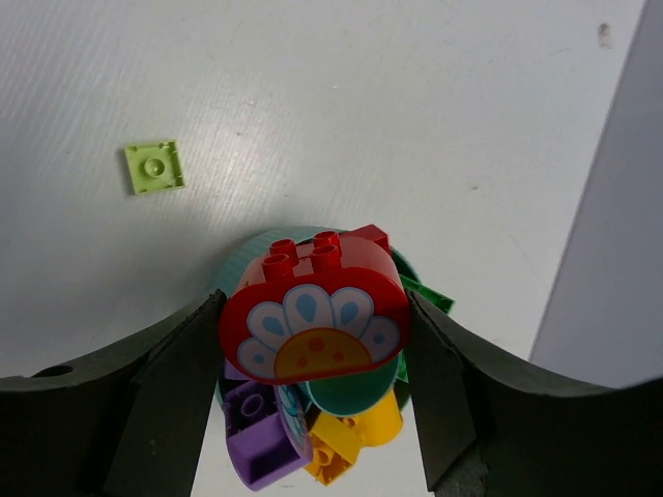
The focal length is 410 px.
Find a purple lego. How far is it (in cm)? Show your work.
Location: (267, 440)
Endpoints: (227, 442), (305, 422)
Apparent size = sqrt((305 - 227)^2 + (442 - 422)^2) = 81 px
True size ≈ 4.3 cm
Depth = focal length * true size / apparent size = 410 * 4.3 / 81 = 21.8 cm
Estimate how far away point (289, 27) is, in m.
0.307
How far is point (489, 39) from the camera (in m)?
0.395
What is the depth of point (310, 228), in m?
0.315
